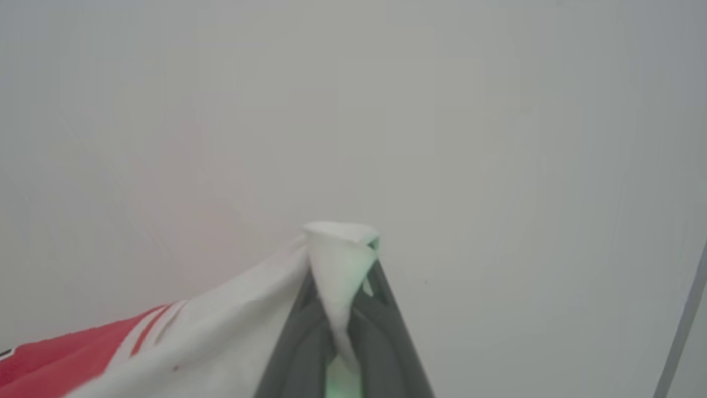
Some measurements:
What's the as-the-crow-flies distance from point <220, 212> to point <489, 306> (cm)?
27.6 centimetres
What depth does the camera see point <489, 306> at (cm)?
36.5 centimetres
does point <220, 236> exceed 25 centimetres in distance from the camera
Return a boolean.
True
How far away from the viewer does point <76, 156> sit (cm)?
37.2 centimetres
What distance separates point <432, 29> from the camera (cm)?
34.7 centimetres
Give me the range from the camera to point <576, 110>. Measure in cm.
34.8 centimetres
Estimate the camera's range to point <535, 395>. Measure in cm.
37.2 centimetres
